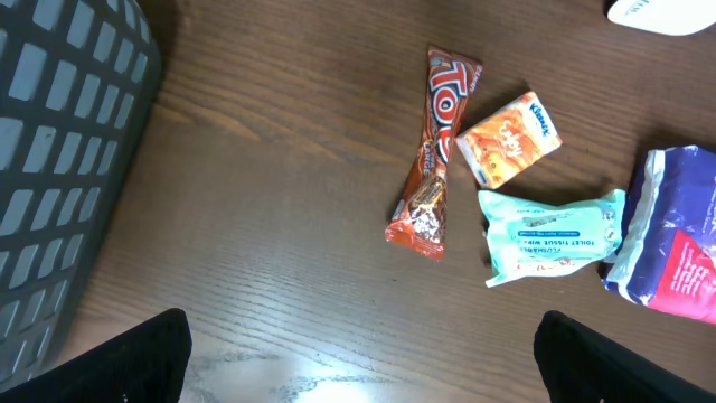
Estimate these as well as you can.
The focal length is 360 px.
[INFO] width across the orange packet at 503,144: 5.2 cm
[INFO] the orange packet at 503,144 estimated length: 7.5 cm
